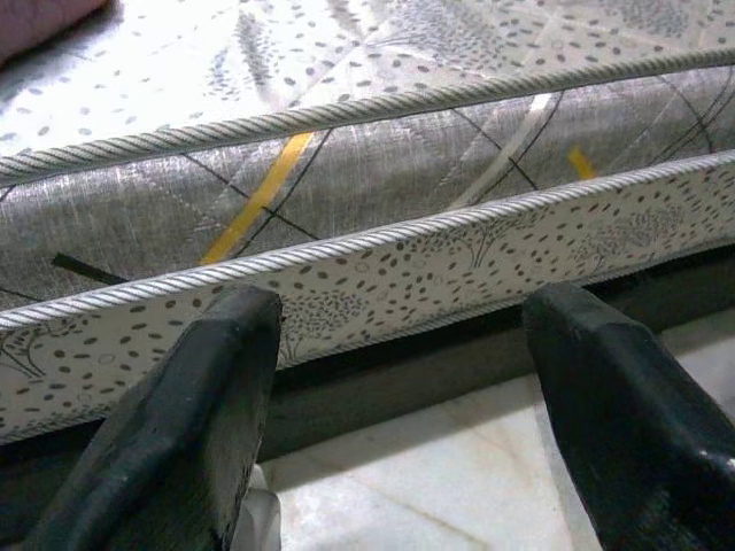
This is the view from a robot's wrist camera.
**Question:** Depth-wise, which is further back, the spot at <596, 191> or the spot at <134, 201>?
a) the spot at <596, 191>
b) the spot at <134, 201>
**Answer:** a

**Question:** Find the depth of the spot at <616, 256>.
a) 794 mm
b) 415 mm
**Answer:** b

**Question:** Estimate the camera's range to the spot at <647, 509>.
a) 131 mm
b) 574 mm
c) 274 mm
d) 63 mm
**Answer:** d

**Question:** How far apart, point to point, are the spot at <616, 256> and the spot at <596, 191>?
a) 126 mm
b) 81 mm
c) 301 mm
d) 195 mm
**Answer:** a

**Question:** If I'm looking through this camera, how far away is the spot at <356, 293>?
a) 677 mm
b) 317 mm
**Answer:** b

**Question:** please estimate depth for the spot at <412, 431>
a) 576 mm
b) 313 mm
c) 1059 mm
**Answer:** a

